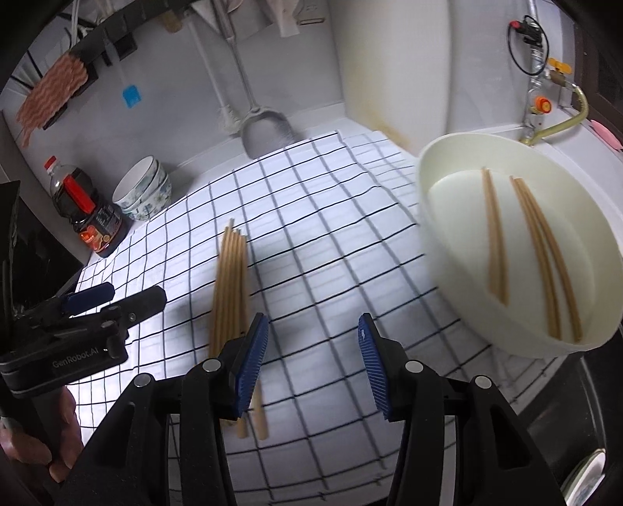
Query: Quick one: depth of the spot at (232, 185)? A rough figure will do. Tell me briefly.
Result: Depth: 0.36 metres.
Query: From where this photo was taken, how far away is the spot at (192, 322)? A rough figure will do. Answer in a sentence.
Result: I'd say 0.25 metres.
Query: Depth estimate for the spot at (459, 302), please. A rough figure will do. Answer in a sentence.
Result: I'd estimate 0.17 metres.
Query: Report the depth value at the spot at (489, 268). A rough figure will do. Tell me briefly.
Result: Depth: 0.19 metres.
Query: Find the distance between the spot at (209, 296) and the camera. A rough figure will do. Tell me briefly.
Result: Close to 0.26 metres.
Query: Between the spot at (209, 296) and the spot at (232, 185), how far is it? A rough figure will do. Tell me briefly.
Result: 0.20 metres
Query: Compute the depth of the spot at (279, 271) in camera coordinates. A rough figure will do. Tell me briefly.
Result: 0.26 metres from the camera.
